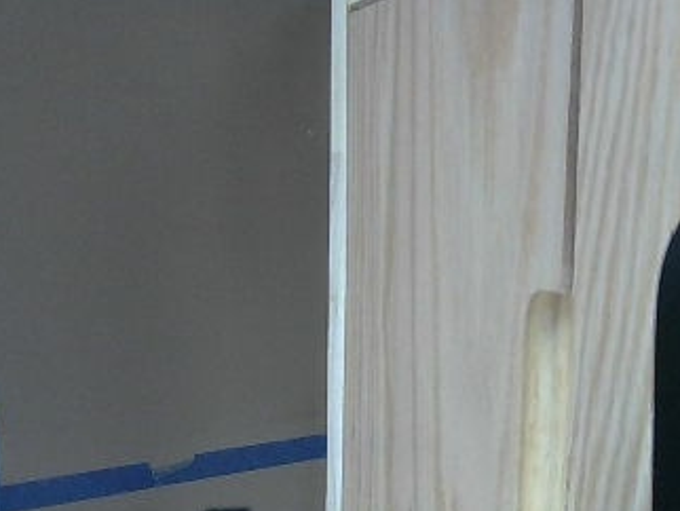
Tell me the distance from the viewpoint to the surface at [440, 87]. Measure in metres. Answer in a sentence.
=> The z-distance from the camera to the surface at [440, 87] is 0.304m.
Is the surface at [62, 216] nearer than 0.5m to the camera or not? Write 1 for yes and 0 for no.
=> 1
Please give distance of the surface at [210, 433] from the surface at [62, 216]. Measure in metres. Answer in a sentence.
=> In the real scene, the surface at [210, 433] and the surface at [62, 216] are separated by 0.096m, point to point.
